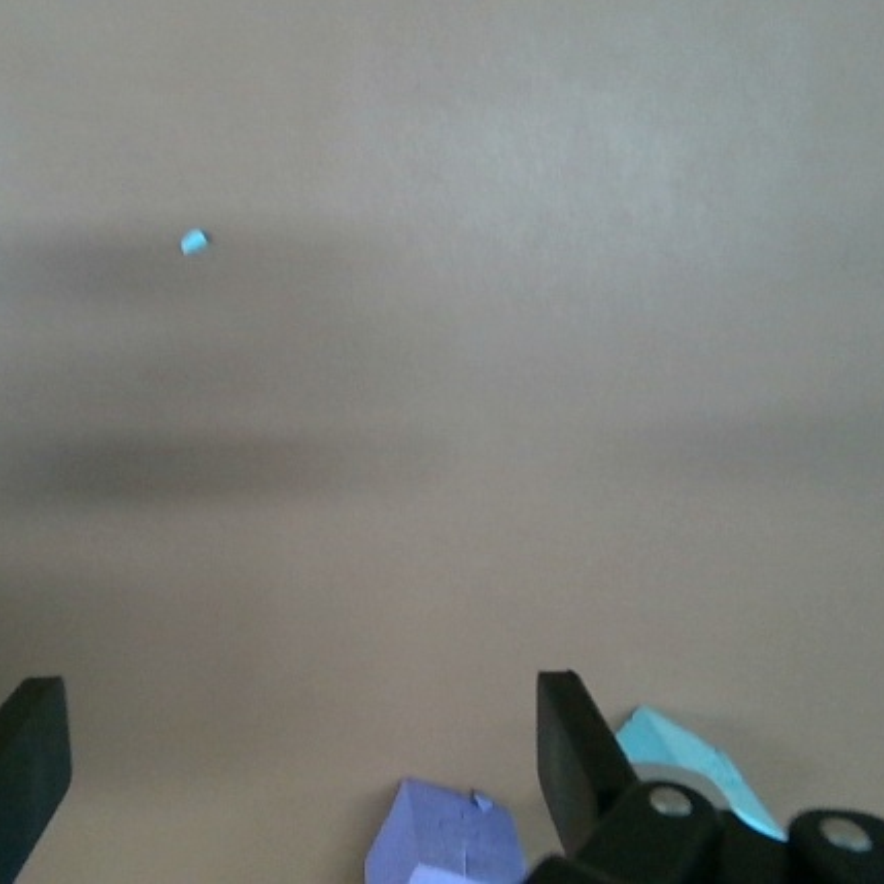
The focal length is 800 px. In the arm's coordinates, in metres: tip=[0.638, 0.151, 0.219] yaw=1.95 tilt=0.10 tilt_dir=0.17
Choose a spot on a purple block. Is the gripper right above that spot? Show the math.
Purple block: pixel (442, 837)
Spot straight below the gripper: (339, 421)
Gap right in the image ≈ 0.050 m
Gap up in the image ≈ -0.205 m
Image right, in the arm's axes = (cos(yaw), sin(yaw)) = (cos(1.95), sin(1.95)) = (-0.370, 0.929)
Image up, in the arm's axes = (-sin(yaw), cos(yaw)) = (-0.929, -0.370)
Move = gap right × image right + gap up × image up = 0.050 × (-0.370, 0.929) + (-0.205) × (-0.929, -0.370) = (0.172, 0.122) m
Goal = tip + move = (0.638, 0.151) + (0.172, 0.122) = (0.810, 0.273) m
Distance to move = √(0.172² + 0.122²) = 0.211 m
Lined up (within 0.02 m)? 0.211 ≥ 0.02, so no
